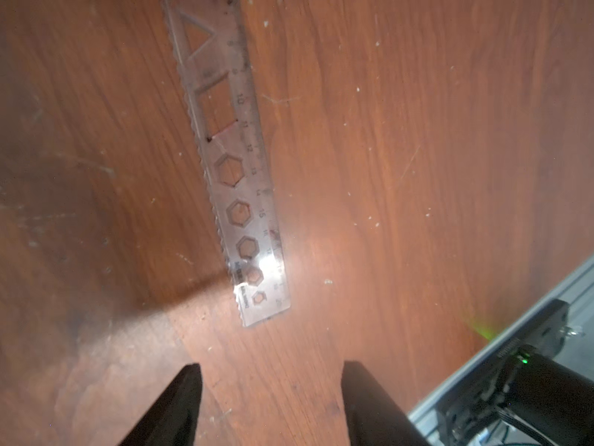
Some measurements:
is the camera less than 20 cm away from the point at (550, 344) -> No.
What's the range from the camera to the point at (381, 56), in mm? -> Roughly 143 mm from the viewpoint.
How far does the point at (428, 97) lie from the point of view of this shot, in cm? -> It's about 16.5 cm away.
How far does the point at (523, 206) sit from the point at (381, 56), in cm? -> ~19.9 cm
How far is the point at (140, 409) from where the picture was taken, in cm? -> 12.0 cm from the camera.
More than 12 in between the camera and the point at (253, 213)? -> No.
